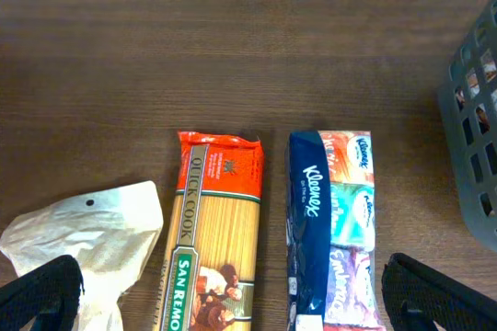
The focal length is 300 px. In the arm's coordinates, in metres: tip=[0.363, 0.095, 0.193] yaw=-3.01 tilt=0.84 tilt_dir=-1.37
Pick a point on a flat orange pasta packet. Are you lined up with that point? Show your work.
Flat orange pasta packet: pixel (217, 229)
Going straight down, the gripper lands at: (255, 281)
Error right in the picture ≈ -0.033 m
Error up in the picture ≈ 0.045 m
Picture right, in the arm's axes = (cos(yaw), sin(yaw)) = (cos(-3.01), sin(-3.01)) = (-0.991, -0.131)
Picture up, in the arm's axes = (-sin(yaw), cos(yaw)) = (0.131, -0.991)
Move = error right × picture right + error up × picture up = -0.033 × (-0.991, -0.131) + 0.045 × (0.131, -0.991) = (0.039, -0.040) m
Target = tip + move = (0.363, 0.095) + (0.039, -0.040) = (0.402, 0.055) m
Length of the move = √(0.039² + (-0.040)²) = 0.056 m
Lined up (within 0.02 m)? 0.056 ≥ 0.02, so no
